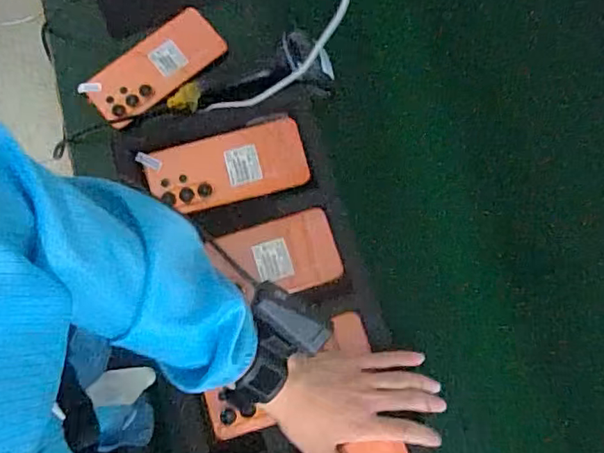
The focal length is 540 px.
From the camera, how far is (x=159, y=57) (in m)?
0.644

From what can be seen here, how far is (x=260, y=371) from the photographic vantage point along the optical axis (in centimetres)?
43.2

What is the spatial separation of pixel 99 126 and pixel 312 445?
42.3 centimetres

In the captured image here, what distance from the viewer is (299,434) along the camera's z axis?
1.555 feet

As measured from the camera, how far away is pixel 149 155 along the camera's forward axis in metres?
0.577

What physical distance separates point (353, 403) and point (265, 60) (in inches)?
14.54

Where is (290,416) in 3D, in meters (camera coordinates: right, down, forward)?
(-0.010, 0.165, 0.470)

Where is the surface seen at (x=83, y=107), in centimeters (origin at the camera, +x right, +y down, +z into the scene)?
(-26.1, -14.2, 64.4)

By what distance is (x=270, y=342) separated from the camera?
1.445 feet

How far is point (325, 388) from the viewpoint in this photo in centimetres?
47.2

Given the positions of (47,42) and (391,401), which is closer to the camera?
(391,401)

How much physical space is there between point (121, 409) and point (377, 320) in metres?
0.248

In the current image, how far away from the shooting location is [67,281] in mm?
307

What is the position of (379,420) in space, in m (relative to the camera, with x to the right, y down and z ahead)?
(0.068, 0.172, 0.480)

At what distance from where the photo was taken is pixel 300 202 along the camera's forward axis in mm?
568

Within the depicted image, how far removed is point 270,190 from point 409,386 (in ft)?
0.788

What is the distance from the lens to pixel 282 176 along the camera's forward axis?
1.878 feet

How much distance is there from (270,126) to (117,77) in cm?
20.7

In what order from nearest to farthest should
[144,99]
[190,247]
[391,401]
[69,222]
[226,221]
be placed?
1. [69,222]
2. [190,247]
3. [391,401]
4. [226,221]
5. [144,99]

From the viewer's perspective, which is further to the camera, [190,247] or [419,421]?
[419,421]

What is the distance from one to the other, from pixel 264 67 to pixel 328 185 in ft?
0.499

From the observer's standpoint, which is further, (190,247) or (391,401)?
(391,401)

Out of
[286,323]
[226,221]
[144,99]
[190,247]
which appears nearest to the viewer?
[190,247]
